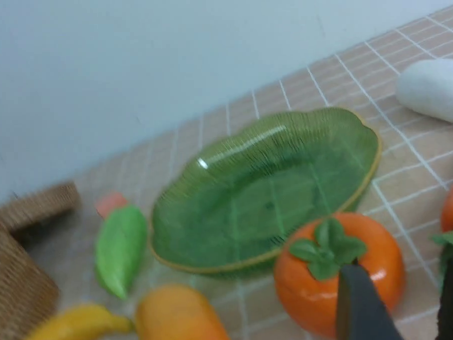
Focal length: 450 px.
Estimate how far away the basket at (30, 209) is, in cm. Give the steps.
Real span ≈ 3.6 cm
Edge pixels: (32, 193), (42, 219)
Apparent span = √((42 − 32)² + (219 − 193)²) = 28 px
Distance from the camera = focal length × real span / apparent span = 450 × 3.6 / 28 = 57.9 cm
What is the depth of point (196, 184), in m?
0.540
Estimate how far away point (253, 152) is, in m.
0.547
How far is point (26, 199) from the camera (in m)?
0.573
